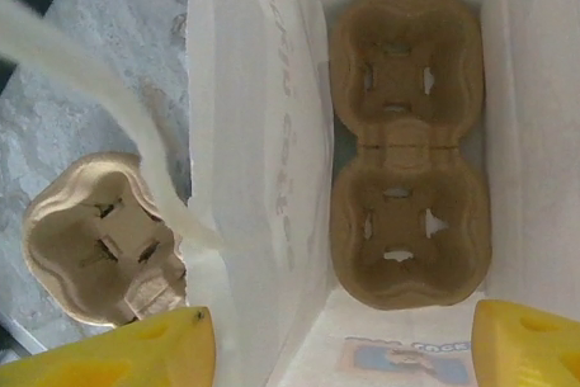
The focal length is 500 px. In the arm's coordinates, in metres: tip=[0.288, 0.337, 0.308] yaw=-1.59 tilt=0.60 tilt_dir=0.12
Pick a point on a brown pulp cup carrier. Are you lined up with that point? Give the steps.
Brown pulp cup carrier: pixel (410, 235)
Going straight down, the gripper lands at: (377, 244)
Offset right in the image ≈ 0.025 m
Offset up in the image ≈ 0.005 m
Image right, in the arm's axes = (cos(yaw), sin(yaw)) = (cos(-1.59), sin(-1.59)) = (-0.019, -1.000)
Image up, in the arm's axes = (-sin(yaw), cos(yaw)) = (1.000, -0.019)
Move = offset right × image right + offset up × image up = 0.025 × (-0.019, -1.000) + 0.005 × (1.000, -0.019) = (0.005, -0.025) m
New position = tip + move = (0.288, 0.337) + (0.005, -0.025) = (0.293, 0.312) m
Length of the move = √(0.005² + (-0.025)²) = 0.025 m
Lined up (within 0.02 m)? 0.025 ≥ 0.02, so no
